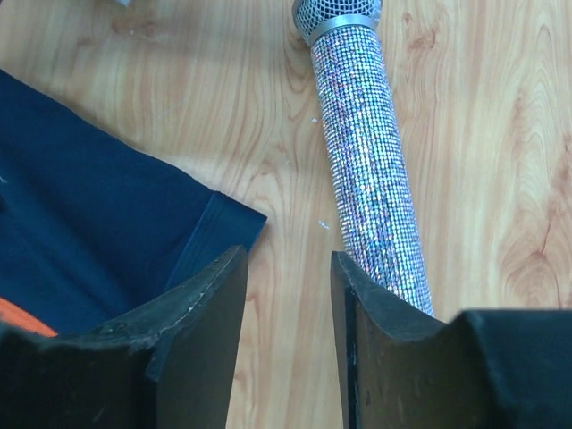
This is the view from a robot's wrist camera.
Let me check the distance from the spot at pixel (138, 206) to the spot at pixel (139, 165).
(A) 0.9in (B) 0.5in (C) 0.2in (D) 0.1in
(A) 0.9in
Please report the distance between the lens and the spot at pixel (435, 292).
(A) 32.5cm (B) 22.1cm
(B) 22.1cm
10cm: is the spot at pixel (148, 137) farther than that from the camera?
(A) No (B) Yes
(B) Yes
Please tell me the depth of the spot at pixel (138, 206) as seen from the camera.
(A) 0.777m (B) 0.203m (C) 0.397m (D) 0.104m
(B) 0.203m
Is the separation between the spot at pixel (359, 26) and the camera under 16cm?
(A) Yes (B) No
(B) No
